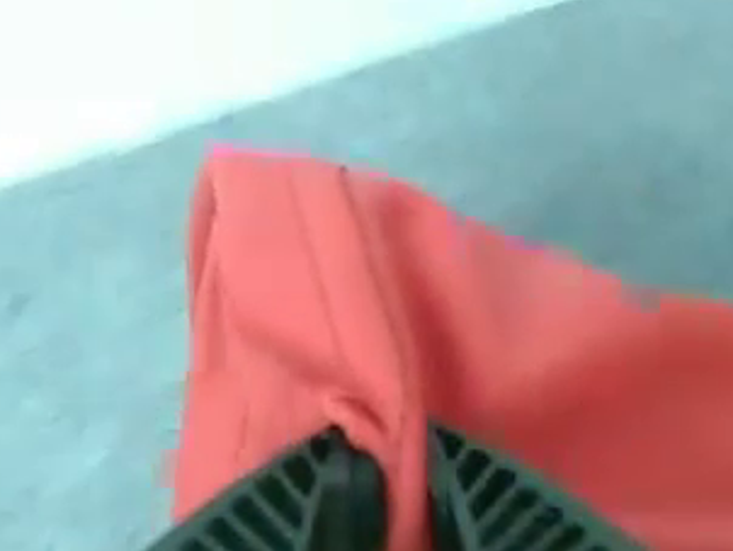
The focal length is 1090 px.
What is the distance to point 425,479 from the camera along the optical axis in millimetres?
126

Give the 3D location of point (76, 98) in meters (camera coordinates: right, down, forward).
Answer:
(-0.102, -0.063, 0.399)

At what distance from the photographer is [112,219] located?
1.319 feet

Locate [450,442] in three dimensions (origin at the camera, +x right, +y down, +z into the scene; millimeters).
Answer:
(10, 20, 129)

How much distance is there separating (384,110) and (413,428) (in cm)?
28.5

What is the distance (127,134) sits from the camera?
41.3 cm

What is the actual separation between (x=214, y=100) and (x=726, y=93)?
18.7 centimetres

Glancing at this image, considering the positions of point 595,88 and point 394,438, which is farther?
point 595,88

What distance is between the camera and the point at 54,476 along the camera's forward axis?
363 mm

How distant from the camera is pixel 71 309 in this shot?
389 millimetres

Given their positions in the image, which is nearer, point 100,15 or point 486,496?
point 486,496

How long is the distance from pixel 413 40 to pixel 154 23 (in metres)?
0.095

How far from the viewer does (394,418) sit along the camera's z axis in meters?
0.130

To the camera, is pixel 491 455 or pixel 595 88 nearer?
pixel 491 455

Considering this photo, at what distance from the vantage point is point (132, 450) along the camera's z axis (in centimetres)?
36.2

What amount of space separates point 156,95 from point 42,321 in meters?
0.089

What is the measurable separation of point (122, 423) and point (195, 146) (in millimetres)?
106

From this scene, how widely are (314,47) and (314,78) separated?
1.4 cm

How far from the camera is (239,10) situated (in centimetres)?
38.4

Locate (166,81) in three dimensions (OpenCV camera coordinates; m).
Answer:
(-0.071, -0.070, 0.400)

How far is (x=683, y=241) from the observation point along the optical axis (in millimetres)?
357
